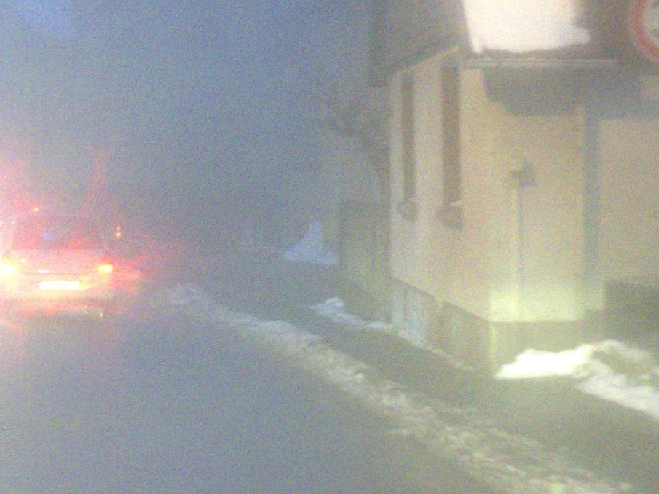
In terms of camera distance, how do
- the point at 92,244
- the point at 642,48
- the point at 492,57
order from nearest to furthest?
the point at 642,48 → the point at 492,57 → the point at 92,244

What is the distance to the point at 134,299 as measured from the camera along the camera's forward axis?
26.8m

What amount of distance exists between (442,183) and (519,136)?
3.95 metres

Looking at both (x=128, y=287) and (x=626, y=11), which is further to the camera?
(x=128, y=287)

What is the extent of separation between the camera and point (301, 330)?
2335 cm

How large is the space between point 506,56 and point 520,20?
0.37 m

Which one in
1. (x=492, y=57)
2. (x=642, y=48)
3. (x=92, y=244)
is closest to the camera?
(x=642, y=48)

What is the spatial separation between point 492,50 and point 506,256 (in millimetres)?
1614

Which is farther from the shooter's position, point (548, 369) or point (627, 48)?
point (548, 369)

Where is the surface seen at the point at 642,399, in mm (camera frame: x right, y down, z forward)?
(2163, 1049, 14585)

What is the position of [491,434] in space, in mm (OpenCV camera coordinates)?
(978, 1119, 12705)

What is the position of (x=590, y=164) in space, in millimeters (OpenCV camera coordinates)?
(2039, -636, 16451)

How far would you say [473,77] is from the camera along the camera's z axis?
19066 millimetres

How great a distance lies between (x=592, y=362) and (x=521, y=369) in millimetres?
551

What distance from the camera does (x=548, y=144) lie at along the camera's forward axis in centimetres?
1643

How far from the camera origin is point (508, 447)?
12034mm

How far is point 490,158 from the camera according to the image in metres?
17.1

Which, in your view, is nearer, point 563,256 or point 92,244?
point 563,256

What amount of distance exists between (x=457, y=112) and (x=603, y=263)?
10.5ft

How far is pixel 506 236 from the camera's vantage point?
16.4 metres

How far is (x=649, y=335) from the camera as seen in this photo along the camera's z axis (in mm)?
16029

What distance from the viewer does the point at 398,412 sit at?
48.6 ft

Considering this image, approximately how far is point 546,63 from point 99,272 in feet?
38.4
